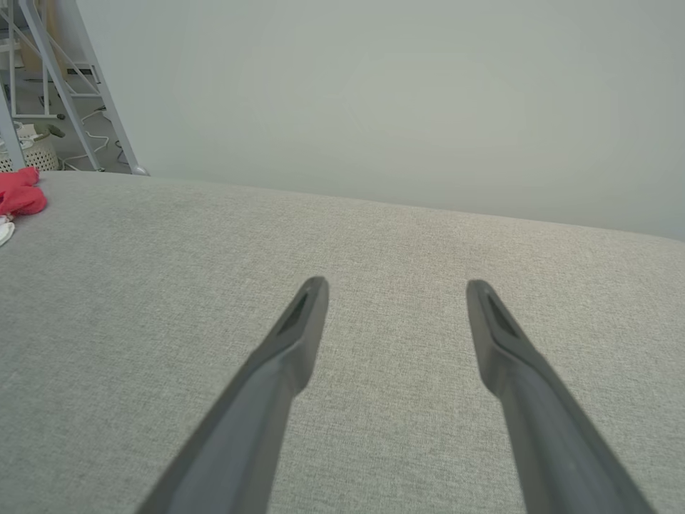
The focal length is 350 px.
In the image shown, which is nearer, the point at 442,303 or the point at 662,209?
the point at 442,303

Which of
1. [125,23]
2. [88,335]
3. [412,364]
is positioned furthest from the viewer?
[125,23]

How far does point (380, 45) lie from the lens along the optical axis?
20.69 inches

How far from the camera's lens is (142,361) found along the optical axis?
26.5 centimetres

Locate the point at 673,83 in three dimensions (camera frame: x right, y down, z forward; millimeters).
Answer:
(453, -240, 420)

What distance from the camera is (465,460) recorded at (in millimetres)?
198

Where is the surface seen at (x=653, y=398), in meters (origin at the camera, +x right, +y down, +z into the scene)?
(0.215, 0.099, 0.217)

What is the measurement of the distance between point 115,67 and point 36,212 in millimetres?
418

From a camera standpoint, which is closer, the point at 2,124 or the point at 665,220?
the point at 665,220

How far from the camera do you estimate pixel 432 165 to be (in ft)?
1.99

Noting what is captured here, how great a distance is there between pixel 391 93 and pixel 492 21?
0.573 ft

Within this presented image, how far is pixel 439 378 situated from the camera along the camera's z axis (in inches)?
9.40

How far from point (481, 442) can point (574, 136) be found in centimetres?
50.2

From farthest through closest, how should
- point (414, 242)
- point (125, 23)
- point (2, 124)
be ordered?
point (2, 124), point (125, 23), point (414, 242)

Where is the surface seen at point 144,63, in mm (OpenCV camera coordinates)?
(-367, -360, 686)

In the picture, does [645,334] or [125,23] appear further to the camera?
[125,23]

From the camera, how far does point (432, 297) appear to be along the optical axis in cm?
30.1

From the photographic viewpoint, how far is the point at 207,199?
1.533ft

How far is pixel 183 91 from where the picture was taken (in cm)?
69.3

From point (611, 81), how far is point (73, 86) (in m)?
3.07

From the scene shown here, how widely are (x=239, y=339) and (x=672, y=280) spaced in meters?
0.41

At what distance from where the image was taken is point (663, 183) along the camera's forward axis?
0.49 m

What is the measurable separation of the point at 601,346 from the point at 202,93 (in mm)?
734
